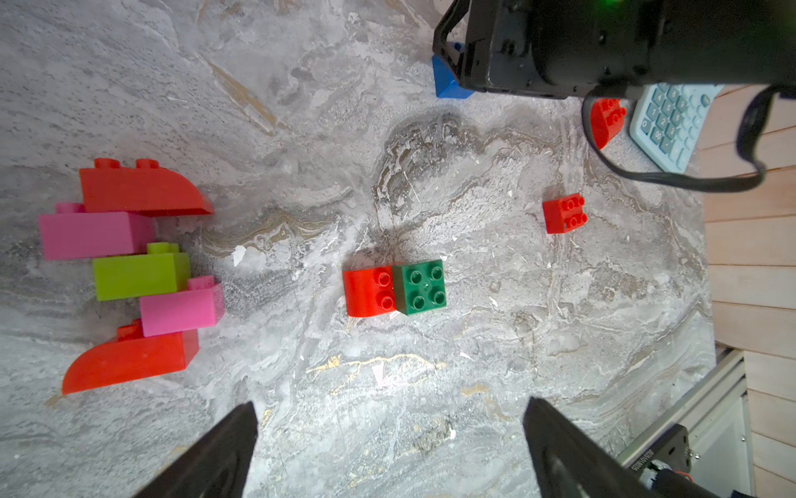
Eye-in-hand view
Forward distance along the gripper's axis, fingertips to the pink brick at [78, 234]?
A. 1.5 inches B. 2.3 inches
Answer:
B
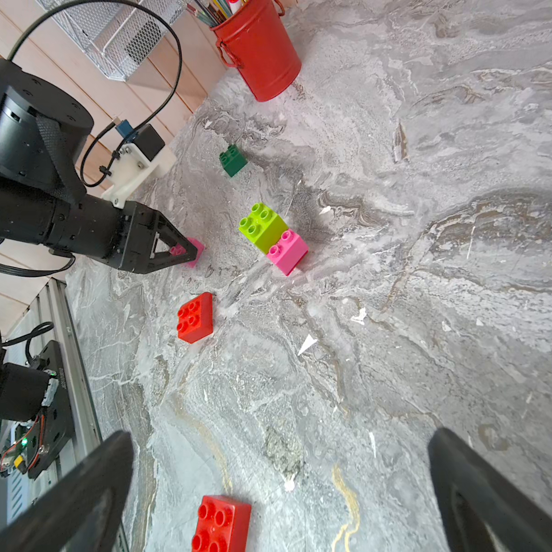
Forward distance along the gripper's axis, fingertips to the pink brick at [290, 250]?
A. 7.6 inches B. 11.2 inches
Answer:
A
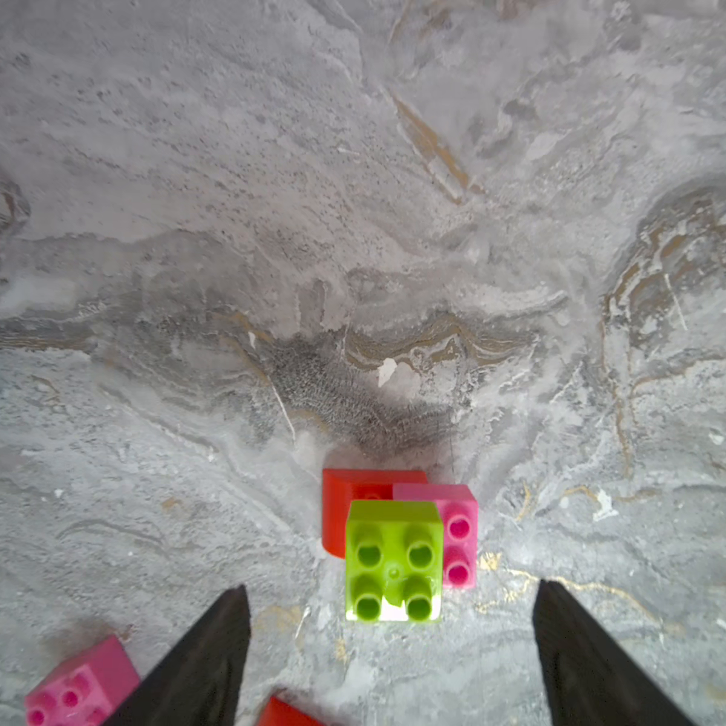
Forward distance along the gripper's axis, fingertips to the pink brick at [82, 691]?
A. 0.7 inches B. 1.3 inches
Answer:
B
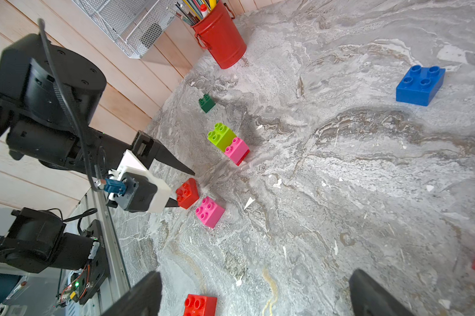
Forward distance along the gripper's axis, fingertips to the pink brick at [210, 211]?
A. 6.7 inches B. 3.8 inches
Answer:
A
